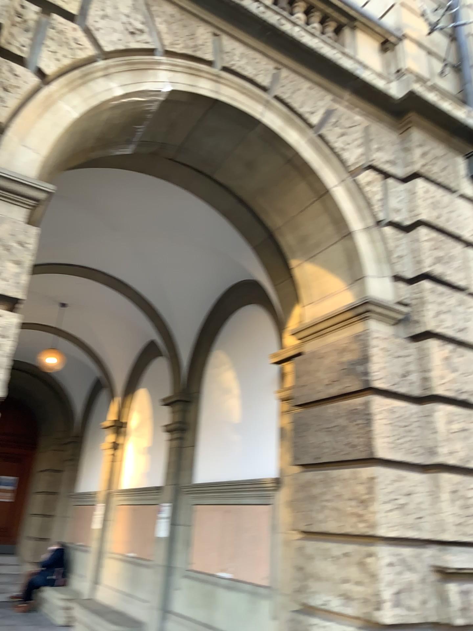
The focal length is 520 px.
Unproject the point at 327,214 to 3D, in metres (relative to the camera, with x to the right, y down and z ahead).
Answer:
(0.80, -0.82, 4.56)

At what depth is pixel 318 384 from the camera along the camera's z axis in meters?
4.43

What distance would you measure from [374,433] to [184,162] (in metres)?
2.83

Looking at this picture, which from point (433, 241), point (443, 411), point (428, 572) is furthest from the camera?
point (433, 241)

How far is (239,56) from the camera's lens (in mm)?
4199

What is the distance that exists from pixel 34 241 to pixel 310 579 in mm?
3142

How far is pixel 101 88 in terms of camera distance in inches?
135

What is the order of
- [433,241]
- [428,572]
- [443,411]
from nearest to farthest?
[428,572] → [443,411] → [433,241]

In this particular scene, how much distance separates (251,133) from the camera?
4.35m

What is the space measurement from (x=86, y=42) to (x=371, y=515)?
12.1ft

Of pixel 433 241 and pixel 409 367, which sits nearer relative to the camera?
pixel 409 367

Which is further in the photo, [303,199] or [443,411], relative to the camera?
[303,199]

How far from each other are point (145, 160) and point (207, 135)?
22.5 inches

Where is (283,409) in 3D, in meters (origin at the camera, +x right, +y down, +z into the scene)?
(0.44, 0.92, 4.80)

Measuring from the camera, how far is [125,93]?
11.6ft

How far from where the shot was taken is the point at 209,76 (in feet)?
13.1

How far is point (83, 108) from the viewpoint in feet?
11.0

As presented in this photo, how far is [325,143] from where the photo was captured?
445 centimetres

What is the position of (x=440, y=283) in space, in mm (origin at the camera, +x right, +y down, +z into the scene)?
(1712, -212, 4348)

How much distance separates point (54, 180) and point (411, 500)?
3.30m

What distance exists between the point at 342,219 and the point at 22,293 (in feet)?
8.92

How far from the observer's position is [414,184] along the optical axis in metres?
4.63

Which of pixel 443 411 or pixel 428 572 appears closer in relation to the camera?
pixel 428 572
